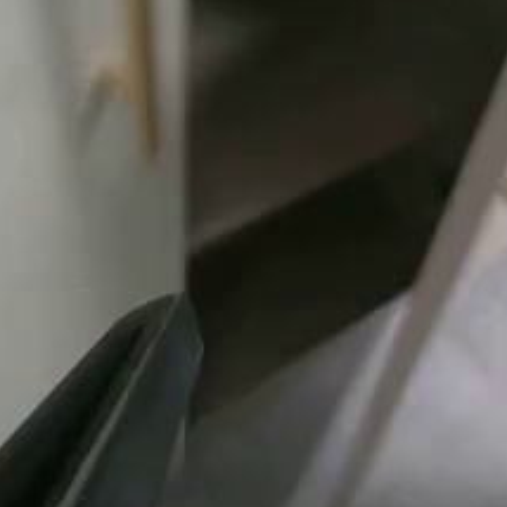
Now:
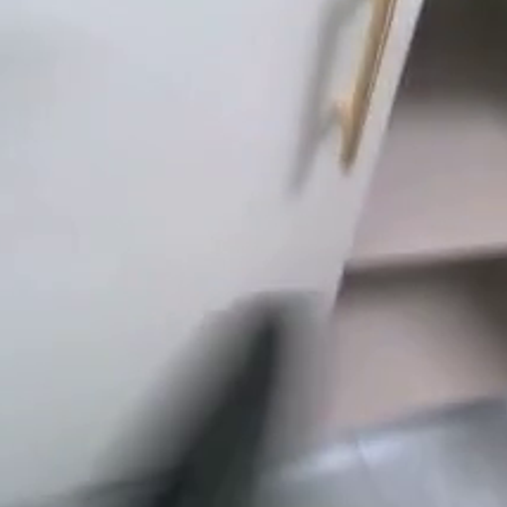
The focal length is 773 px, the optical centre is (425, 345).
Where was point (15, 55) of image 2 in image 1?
out of view
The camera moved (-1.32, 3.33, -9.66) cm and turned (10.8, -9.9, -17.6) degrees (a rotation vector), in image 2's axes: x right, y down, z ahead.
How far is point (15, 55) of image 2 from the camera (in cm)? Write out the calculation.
Match in image 1: out of view, so can't triangulate
Depth ≈ 35.8 cm
